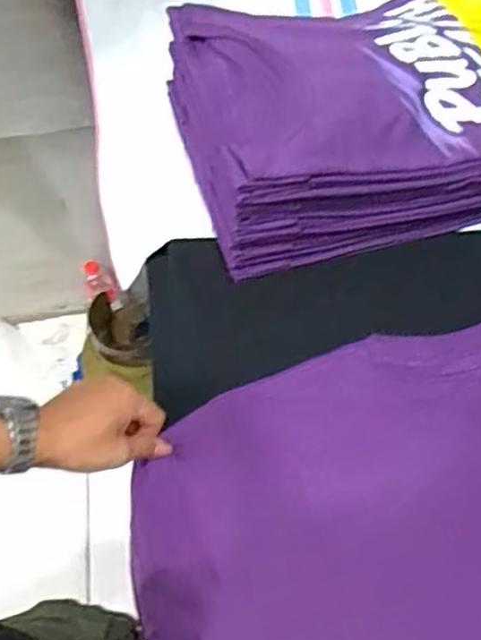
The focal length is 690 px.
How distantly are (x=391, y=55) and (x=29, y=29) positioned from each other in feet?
2.097

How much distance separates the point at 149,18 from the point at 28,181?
43.6 centimetres

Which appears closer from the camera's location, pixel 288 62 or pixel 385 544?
pixel 385 544

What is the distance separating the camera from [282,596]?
591mm

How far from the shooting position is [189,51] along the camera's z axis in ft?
2.399

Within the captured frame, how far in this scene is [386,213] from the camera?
2.352ft

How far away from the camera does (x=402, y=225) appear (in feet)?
2.432

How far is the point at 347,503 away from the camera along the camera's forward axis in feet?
2.061

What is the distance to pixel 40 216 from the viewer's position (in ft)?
4.557

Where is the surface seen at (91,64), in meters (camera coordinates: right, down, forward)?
(-0.229, -0.398, 1.091)

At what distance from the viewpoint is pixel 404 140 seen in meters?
0.678

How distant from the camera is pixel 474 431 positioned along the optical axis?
2.105 ft

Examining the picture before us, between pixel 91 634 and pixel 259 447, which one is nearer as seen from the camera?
pixel 259 447

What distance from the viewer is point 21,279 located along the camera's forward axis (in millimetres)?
1540

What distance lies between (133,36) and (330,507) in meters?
0.768

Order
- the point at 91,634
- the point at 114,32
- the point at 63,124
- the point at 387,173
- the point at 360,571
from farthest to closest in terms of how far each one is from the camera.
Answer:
the point at 63,124 → the point at 114,32 → the point at 91,634 → the point at 387,173 → the point at 360,571

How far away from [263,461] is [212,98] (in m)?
0.369

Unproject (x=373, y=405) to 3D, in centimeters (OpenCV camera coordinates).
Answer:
(13.0, 8.4, 66.6)

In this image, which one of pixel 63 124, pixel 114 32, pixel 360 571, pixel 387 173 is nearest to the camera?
pixel 360 571

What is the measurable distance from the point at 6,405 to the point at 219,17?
459mm

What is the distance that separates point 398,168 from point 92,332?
2.965 ft

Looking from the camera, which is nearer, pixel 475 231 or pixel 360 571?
pixel 360 571

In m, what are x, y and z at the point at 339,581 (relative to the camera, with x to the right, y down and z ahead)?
(0.087, 0.227, 0.597)
